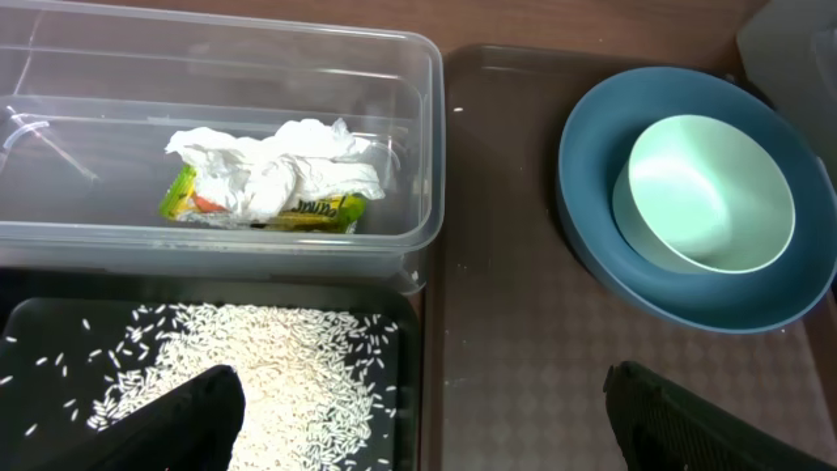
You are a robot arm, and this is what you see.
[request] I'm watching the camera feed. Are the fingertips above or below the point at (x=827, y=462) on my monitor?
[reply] above
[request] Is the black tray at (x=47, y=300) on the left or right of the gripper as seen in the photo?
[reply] left
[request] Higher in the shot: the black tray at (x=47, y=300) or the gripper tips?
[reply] the black tray at (x=47, y=300)
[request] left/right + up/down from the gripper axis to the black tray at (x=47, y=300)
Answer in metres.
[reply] left 0.239 meters, down 0.083 meters
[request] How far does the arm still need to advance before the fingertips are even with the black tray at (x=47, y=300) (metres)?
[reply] ~0.152 meters
